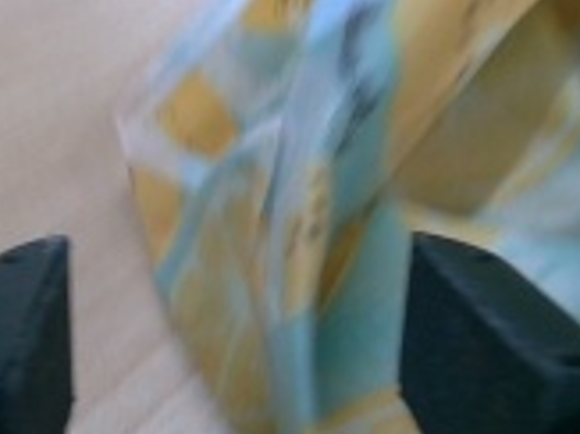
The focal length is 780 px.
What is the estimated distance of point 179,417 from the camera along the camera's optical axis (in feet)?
0.521

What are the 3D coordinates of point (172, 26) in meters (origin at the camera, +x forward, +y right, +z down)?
(0.217, -0.033, -0.053)

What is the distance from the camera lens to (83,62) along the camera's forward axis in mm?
212

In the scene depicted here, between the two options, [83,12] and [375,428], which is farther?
[83,12]

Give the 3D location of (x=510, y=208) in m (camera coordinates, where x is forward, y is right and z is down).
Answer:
(0.177, 0.047, -0.002)

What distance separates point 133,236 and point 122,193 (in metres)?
0.013

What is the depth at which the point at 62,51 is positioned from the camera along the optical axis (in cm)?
21.4

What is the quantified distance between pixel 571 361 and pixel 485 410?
12 millimetres

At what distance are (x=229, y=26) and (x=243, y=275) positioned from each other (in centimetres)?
7.4

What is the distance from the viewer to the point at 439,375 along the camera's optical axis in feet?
0.311

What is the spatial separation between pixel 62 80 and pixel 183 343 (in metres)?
0.087

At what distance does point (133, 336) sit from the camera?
16.8 cm

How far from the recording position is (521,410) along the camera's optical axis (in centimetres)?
7.8

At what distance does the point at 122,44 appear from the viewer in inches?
8.45

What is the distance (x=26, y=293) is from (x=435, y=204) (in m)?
0.111

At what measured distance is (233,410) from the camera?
0.515 ft

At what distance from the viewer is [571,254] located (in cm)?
17.1

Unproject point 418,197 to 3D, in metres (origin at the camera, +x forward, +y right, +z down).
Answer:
(0.177, 0.027, -0.004)
